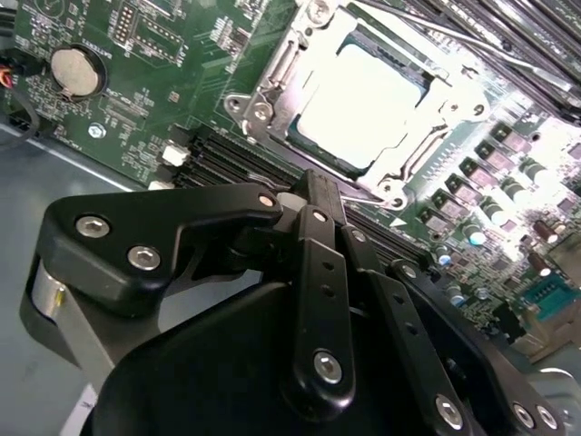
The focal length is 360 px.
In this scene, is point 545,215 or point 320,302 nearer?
point 320,302

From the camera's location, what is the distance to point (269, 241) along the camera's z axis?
0.370 ft

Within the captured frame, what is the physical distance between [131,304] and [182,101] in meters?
0.120

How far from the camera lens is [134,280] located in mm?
68

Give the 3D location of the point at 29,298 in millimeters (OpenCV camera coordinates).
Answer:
(-57, 18, 79)

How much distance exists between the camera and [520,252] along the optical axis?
0.654 feet

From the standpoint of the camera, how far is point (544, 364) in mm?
197

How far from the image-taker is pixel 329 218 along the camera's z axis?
0.126 m

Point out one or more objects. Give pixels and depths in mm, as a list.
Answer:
- green board [146,46]: 155 mm
- cpu [363,95]: 153 mm
- round silver battery [75,74]: 157 mm

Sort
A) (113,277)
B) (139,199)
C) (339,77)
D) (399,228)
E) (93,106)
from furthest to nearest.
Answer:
(399,228) > (93,106) > (339,77) > (139,199) > (113,277)

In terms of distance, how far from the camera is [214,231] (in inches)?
3.89

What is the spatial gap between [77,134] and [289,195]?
11.8cm

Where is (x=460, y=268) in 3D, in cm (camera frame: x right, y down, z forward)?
(9.9, 3.1, 20.7)

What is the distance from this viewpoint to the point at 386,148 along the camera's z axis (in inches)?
6.50

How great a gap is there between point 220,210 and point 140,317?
0.036m

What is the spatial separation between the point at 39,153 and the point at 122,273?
14.2cm

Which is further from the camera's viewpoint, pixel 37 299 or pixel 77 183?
pixel 77 183

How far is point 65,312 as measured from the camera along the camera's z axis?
0.238 ft
